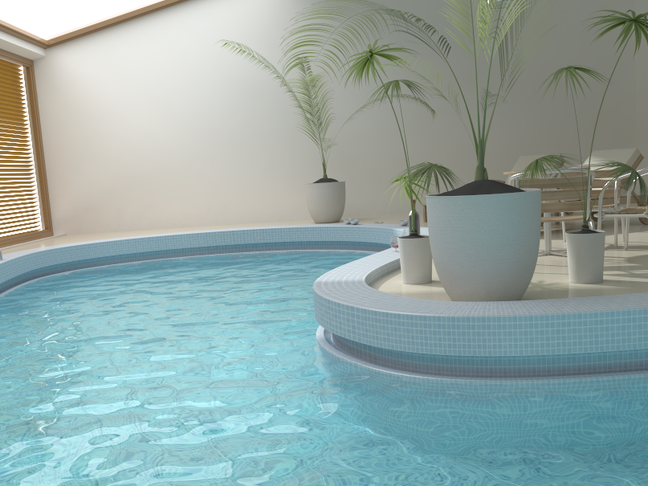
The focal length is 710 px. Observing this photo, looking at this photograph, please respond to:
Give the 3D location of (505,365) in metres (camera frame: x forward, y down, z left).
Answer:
(3.56, 0.62, -0.92)

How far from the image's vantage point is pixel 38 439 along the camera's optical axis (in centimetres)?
311

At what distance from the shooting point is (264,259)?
9293 mm

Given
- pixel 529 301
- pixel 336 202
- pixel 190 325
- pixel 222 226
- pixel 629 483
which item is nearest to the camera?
pixel 629 483

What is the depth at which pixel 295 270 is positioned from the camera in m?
8.02

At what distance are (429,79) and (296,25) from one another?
7.96ft

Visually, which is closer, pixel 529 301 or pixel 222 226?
pixel 529 301

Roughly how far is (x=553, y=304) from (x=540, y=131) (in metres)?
9.30

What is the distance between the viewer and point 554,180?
5148mm

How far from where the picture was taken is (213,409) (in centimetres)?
336

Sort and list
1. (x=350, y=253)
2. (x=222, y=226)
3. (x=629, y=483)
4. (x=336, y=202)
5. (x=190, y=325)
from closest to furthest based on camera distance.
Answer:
(x=629, y=483)
(x=190, y=325)
(x=350, y=253)
(x=336, y=202)
(x=222, y=226)

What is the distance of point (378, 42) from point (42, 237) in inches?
259

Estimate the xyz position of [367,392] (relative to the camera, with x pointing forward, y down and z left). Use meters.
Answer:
(3.46, 0.73, -0.21)

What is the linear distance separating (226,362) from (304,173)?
8.44 metres

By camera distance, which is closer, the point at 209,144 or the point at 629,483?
the point at 629,483

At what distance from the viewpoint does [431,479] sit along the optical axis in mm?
2446

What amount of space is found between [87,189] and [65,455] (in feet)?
33.7

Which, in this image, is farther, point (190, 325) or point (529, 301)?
point (190, 325)

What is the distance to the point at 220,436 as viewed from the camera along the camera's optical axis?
9.82 feet

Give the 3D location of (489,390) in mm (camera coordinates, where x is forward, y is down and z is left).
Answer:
(3369, 702, -790)

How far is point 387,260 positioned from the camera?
5.73 meters

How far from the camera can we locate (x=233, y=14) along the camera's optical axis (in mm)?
12180

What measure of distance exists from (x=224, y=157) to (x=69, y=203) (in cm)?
285
